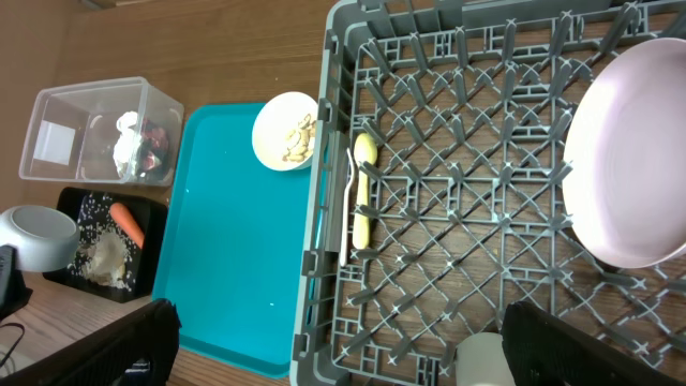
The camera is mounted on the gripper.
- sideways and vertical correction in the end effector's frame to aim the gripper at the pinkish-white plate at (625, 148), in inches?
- To center the pinkish-white plate at (625, 148) on the tool axis, the gripper moves 9.9 inches to the right and 0.8 inches down.
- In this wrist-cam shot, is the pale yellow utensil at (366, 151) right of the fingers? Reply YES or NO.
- YES
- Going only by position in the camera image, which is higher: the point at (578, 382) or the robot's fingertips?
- In the camera image, the robot's fingertips appear higher than the point at (578, 382).
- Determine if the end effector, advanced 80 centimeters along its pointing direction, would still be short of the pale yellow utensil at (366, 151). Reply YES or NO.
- NO
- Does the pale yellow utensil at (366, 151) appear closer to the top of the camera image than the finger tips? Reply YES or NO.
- YES.
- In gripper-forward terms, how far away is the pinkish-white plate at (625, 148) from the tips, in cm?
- Close to 22.5 centimeters.
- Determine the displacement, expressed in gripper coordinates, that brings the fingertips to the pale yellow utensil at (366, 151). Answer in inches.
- You'd move 1.3 inches to the right, 2.9 inches down and 14.8 inches forward.
